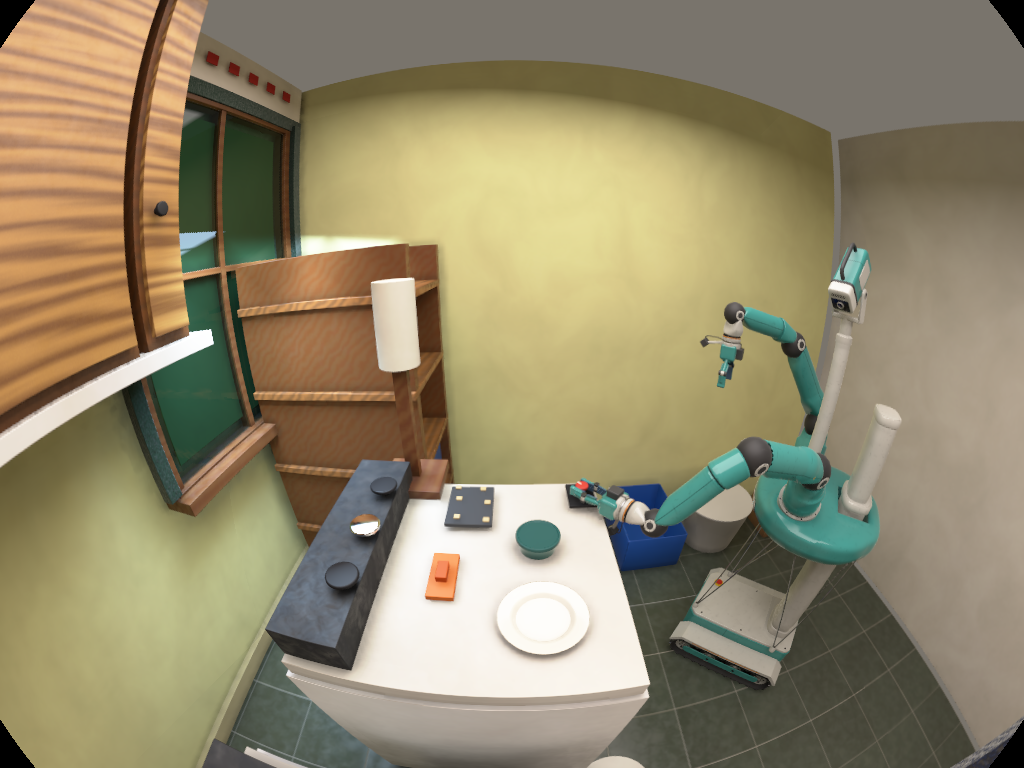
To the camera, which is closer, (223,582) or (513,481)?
(223,582)

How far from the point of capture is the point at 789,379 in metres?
1.920

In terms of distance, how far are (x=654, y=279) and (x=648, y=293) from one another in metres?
0.080

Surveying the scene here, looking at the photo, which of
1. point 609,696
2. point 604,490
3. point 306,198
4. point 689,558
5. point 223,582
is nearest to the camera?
point 609,696

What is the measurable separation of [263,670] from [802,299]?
3.509 metres

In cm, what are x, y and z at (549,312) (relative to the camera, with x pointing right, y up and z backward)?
(18.5, 35.4, -179.6)

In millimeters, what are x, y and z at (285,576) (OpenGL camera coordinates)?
(-1193, -1014, -1504)

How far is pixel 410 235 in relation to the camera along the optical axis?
1.654 m

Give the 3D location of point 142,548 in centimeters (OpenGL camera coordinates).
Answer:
(-119.9, -53.4, -67.5)

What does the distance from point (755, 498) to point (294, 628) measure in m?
1.325

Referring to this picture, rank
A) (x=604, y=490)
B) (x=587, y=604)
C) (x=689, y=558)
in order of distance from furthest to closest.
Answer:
1. (x=689, y=558)
2. (x=604, y=490)
3. (x=587, y=604)

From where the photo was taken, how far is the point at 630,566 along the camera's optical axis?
5.734ft

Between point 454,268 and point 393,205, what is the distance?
0.450m

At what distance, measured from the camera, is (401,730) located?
1.814ft

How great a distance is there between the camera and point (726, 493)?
187.2cm

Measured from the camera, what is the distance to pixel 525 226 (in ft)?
5.398

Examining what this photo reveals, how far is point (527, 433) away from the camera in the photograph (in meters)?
2.035

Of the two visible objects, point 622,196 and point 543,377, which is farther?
point 543,377

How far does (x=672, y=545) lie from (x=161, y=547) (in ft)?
7.455

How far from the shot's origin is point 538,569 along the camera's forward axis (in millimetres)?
749

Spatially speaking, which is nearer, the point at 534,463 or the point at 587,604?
the point at 587,604

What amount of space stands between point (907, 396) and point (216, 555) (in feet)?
11.306

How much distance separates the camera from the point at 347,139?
145.7 cm
